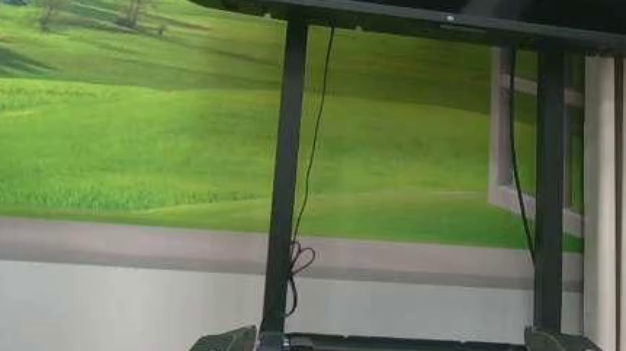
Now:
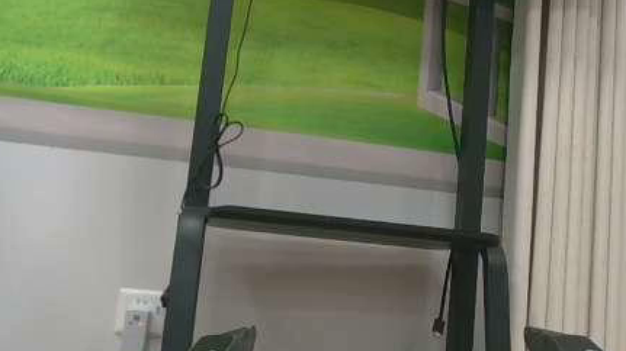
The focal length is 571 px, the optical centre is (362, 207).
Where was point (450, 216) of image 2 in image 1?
[528, 314]
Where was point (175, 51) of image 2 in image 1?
[247, 166]
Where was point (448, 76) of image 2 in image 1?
[518, 168]
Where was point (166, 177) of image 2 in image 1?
[242, 292]
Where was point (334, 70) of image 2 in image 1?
[402, 172]
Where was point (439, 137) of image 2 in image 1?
[511, 232]
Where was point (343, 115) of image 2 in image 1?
[413, 217]
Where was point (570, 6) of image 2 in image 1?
out of view
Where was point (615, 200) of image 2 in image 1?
out of view
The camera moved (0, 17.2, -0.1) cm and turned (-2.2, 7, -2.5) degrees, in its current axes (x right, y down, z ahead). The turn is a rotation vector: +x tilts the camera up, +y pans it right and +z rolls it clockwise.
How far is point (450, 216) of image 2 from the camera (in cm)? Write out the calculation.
Same point in image 1: (528, 314)
Lens distortion: small
Corrected for the turn = (528, 314) rotated by (2.2, -7, 2.5) degrees = (450, 294)
Shift in y = 294 - 216 = 78 px
Pixels from centre = 294 - 207 = 87 px
Depth = (focal length · move down - pixels from centre · move ahead) / shift = (571 · 17.2 - 87 · (-0.1)) / 78 = (9821.2 - (-8.7)) / 78 = 9829.9 / 78 = 126.0 cm
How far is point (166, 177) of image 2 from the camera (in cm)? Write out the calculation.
Same point in image 1: (242, 292)
Lens distortion: small
Corrected for the turn = (242, 292) rotated by (2.2, -7, 2.5) degrees = (164, 265)
Shift in y = 265 - 177 = 88 px
Pixels from centre = 265 - 207 = 58 px
Depth = (focal length · move down - pixels from centre · move ahead) / shift = (571 · 17.2 - 58 · (-0.1)) / 88 = (9821.2 - (-5.8)) / 88 = 9827 / 88 = 111.7 cm
